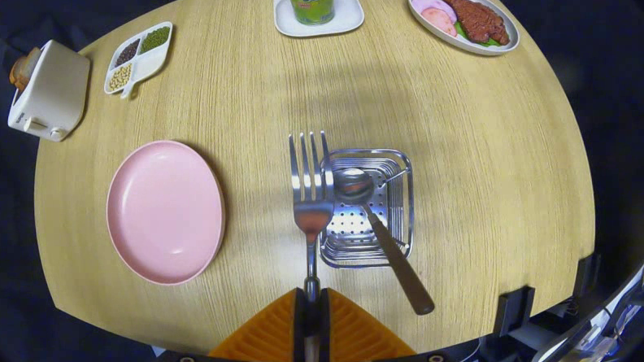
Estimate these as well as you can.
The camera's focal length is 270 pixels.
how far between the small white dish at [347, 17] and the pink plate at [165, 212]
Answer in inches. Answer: 16.7 inches
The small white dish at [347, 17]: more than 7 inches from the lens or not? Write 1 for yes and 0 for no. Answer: 1
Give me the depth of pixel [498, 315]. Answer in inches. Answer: 10.4 inches
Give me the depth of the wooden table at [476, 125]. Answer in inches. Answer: 12.2 inches
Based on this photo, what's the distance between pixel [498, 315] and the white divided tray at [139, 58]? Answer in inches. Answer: 29.6 inches
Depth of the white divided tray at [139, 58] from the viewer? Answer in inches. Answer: 13.8 inches
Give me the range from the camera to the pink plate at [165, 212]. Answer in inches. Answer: 12.5 inches
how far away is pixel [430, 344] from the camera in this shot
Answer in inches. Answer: 10.7 inches
